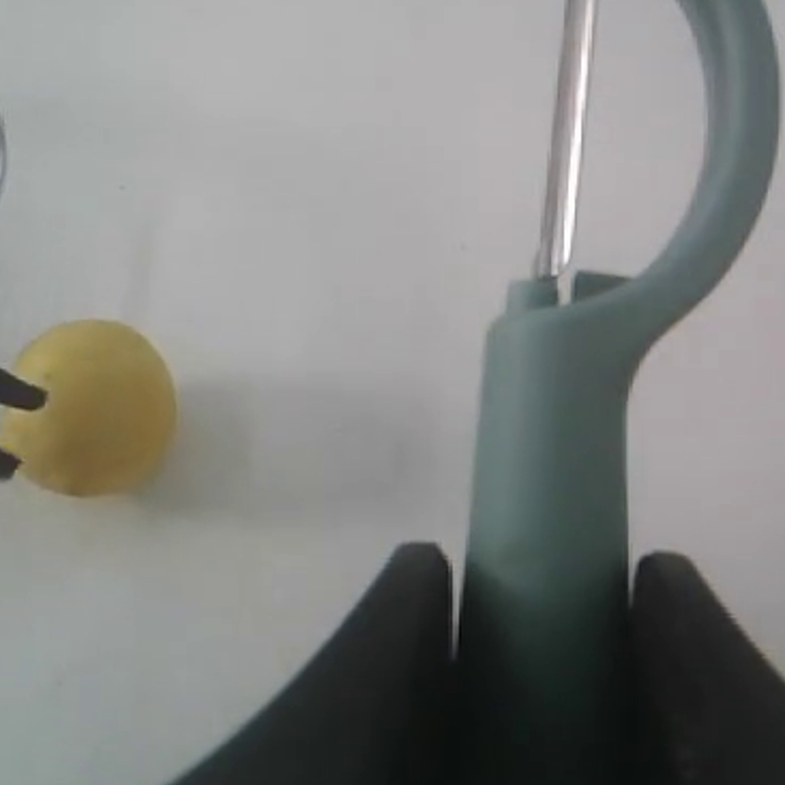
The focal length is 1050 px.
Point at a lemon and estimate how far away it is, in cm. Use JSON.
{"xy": [101, 434], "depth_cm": 35.1}
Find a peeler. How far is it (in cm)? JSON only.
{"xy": [472, 775], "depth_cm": 10.4}
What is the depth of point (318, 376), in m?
0.433
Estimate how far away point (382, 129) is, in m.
0.519
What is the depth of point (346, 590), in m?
0.382
